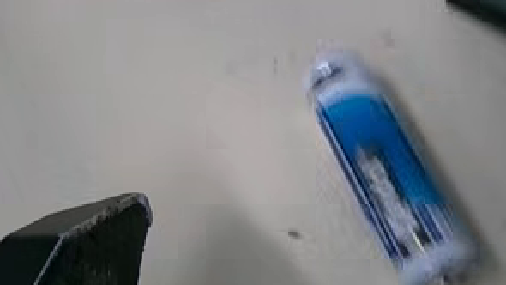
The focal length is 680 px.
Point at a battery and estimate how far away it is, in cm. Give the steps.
Position in the image: (391, 179)
Edges: (351, 190), (421, 153)
Size in pixels = sqrt((421 - 351)**2 + (190 - 153)**2) = 79 px
True size ~ 1.5 cm
Distance from the camera = focal length * true size / size in pixels = 680 * 1.5 / 79 = 12.9 cm
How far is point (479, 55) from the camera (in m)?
0.147
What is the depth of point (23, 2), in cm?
15.4
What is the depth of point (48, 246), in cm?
6.9
